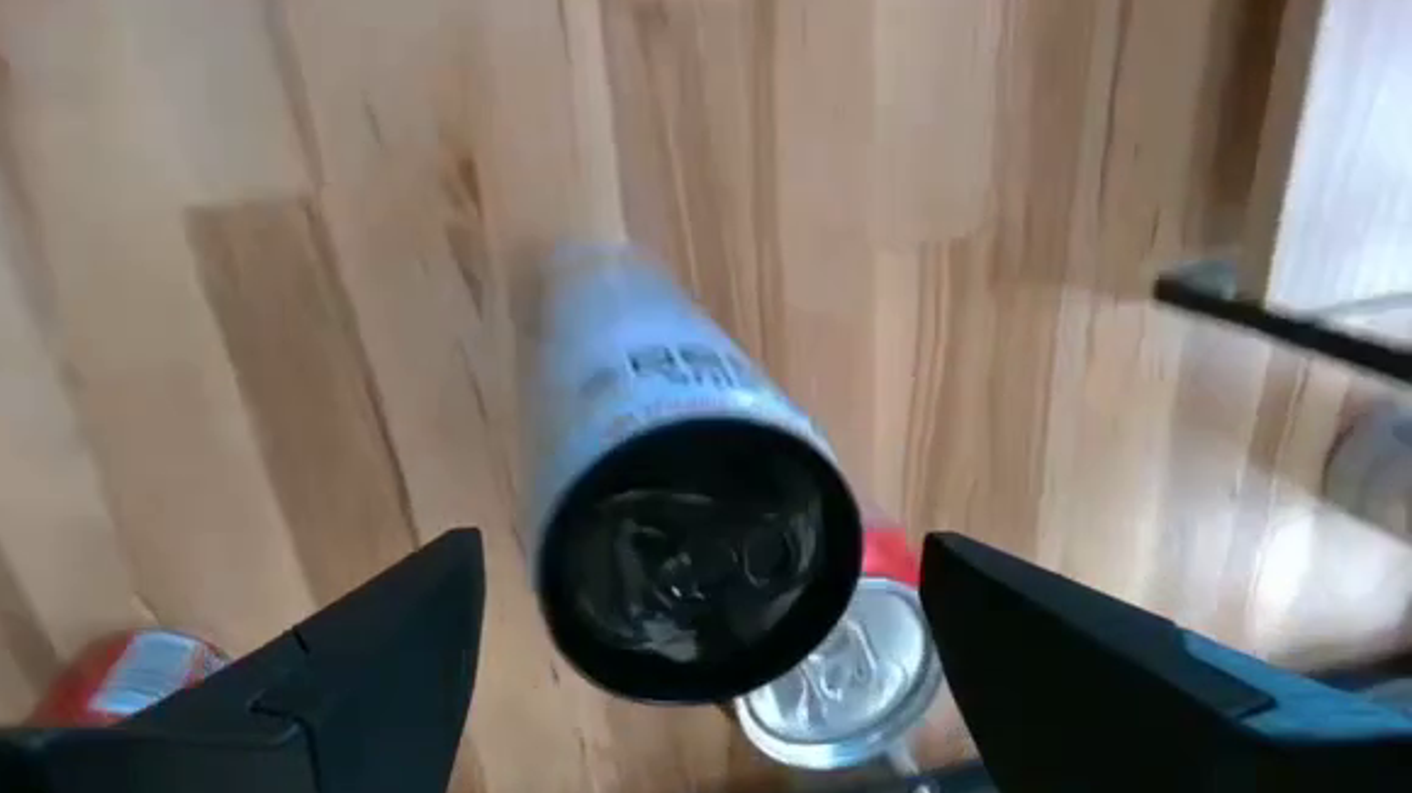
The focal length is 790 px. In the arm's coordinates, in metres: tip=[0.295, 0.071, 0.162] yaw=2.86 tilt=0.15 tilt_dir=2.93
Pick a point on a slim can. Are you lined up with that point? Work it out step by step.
Slim can: at (695, 519)
Going straight down, the gripper lands at: (696, 506)
Gap right in the picture ≈ 0.000 m
Gap up in the picture ≈ -0.002 m
Picture right, in the arm's axes = (cos(yaw), sin(yaw)) = (cos(2.86), sin(2.86)) = (-0.961, 0.278)
Picture up, in the arm's axes = (-sin(yaw), cos(yaw)) = (-0.278, -0.961)
Move = gap right * picture right + gap up * picture up = 0.000 * (-0.961, 0.278) + (-0.002) * (-0.278, -0.961) = (0.001, 0.002) m
Goal = tip + move = (0.295, 0.071) + (0.001, 0.002) = (0.296, 0.073) m
Length of the move = sqrt(0.001^2 + 0.002^2) = 0.002 m
Lined up (within 0.02 m)? 0.002 < 0.02, so yes
